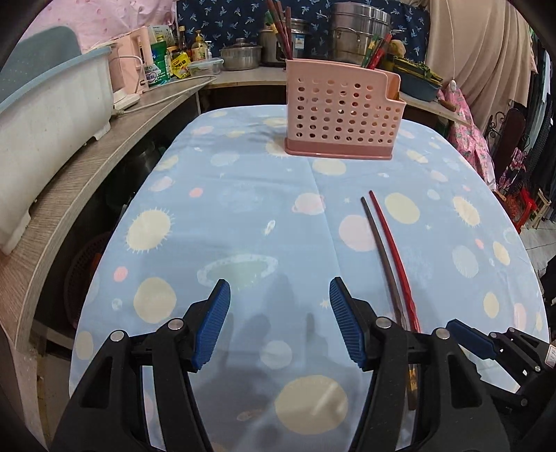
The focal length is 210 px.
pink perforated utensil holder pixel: (x=342, y=109)
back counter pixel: (x=252, y=76)
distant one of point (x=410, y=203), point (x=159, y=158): point (x=159, y=158)
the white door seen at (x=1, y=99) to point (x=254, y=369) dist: no white door in this image
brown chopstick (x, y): (x=378, y=243)
